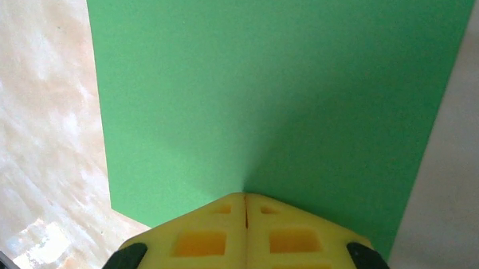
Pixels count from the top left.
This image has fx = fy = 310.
By how much, and which way, is the sheet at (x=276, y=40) off to the side of the gripper?
right 7 mm
Give the up/down error between the gripper's forward axis and the sheet, measured in the wrist camera view.
up 52 mm
